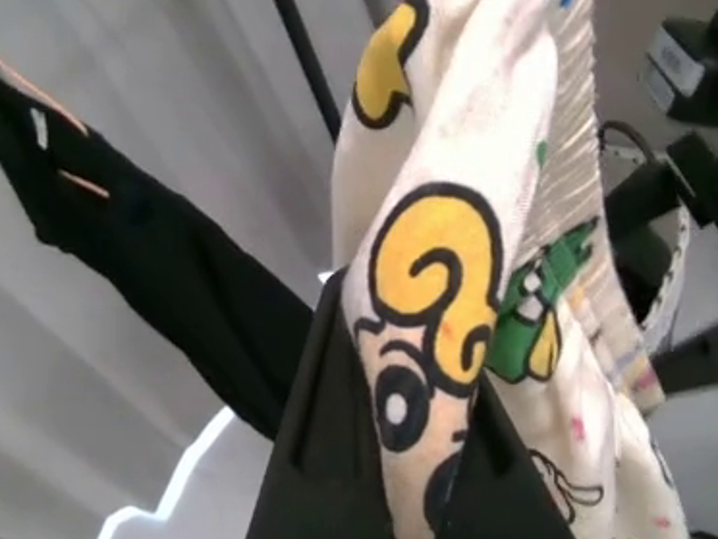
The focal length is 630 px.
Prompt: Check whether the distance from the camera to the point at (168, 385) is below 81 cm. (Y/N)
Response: N

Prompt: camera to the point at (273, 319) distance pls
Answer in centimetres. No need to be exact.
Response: 68 cm.

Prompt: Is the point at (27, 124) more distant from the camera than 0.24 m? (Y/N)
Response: Y

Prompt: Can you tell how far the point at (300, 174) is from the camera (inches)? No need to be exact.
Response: Depth: 54 in.

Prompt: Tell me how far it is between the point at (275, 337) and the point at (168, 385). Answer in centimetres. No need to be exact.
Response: Roughly 62 cm in a straight line.

